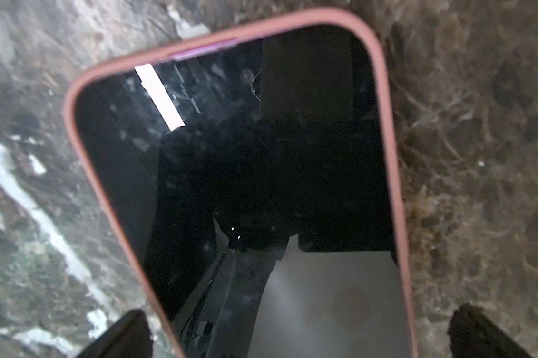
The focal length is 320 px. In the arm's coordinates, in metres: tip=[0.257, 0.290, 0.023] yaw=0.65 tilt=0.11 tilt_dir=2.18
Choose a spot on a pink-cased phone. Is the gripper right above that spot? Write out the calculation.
Pink-cased phone: pixel (322, 16)
Where the gripper would land: (297, 298)
Gap right in the image ≈ 0.006 m
Gap up in the image ≈ 0.079 m
Image right, in the arm's axes = (cos(yaw), sin(yaw)) = (cos(0.65), sin(0.65)) = (0.796, 0.605)
Image up, in the arm's axes = (-sin(yaw), cos(yaw)) = (-0.605, 0.796)
Move = gap right × image right + gap up × image up = 0.006 × (0.796, 0.605) + 0.079 × (-0.605, 0.796) = (-0.043, 0.067) m
Target = tip + move = (0.257, 0.290) + (-0.043, 0.067) = (0.214, 0.357) m
Length of the move = √((-0.043)² + 0.067²) = 0.080 m
Lined up (within 0.02 m)? 0.080 ≥ 0.02, so no
